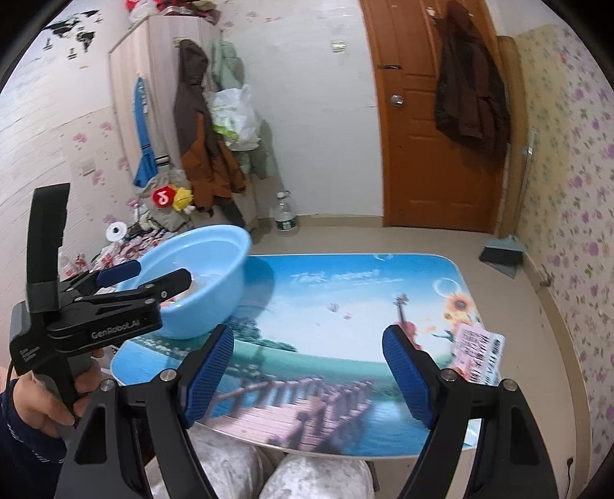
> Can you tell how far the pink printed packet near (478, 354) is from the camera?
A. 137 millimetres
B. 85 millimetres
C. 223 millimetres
C
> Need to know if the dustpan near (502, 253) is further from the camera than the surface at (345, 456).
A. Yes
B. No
A
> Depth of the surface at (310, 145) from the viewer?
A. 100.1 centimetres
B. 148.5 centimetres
B
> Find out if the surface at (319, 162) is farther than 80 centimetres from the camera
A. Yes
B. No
A
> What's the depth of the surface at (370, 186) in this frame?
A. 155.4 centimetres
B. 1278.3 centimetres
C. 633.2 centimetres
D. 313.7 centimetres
A
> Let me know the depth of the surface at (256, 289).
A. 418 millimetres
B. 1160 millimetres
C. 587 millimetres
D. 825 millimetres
A
